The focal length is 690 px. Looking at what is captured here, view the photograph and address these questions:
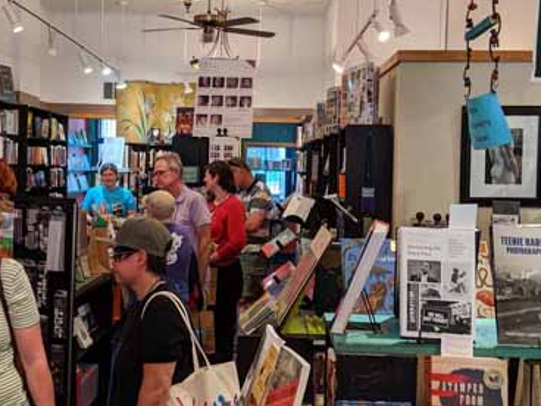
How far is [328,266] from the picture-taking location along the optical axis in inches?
120

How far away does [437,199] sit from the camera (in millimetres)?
4651

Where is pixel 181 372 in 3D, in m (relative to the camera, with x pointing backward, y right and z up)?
(-2.50, -0.32, -0.61)

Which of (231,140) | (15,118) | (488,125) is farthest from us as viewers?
(15,118)

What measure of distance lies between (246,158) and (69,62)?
383 cm

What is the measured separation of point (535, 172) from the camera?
458 cm

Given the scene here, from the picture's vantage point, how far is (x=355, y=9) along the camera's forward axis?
399 inches

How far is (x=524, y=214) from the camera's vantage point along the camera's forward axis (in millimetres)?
4626

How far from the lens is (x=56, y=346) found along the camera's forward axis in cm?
334

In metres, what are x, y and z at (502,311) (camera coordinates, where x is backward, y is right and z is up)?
(-2.12, 0.69, -0.32)

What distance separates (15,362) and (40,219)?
39.8 inches

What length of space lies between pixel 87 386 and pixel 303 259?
6.20 ft

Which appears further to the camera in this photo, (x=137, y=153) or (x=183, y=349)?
(x=137, y=153)

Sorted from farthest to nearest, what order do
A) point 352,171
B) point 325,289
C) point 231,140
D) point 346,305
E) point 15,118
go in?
point 15,118 > point 231,140 > point 352,171 > point 325,289 > point 346,305

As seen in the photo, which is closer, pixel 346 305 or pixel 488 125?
pixel 346 305

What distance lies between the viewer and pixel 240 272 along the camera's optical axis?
583 cm

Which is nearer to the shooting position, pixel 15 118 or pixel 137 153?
pixel 15 118

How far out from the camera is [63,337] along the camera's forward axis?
10.9 feet

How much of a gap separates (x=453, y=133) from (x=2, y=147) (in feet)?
20.1

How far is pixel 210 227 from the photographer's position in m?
5.51

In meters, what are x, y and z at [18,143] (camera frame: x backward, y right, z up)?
(-9.26, -3.43, 0.81)

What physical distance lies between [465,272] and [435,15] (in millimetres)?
8816

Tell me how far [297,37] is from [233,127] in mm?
6475
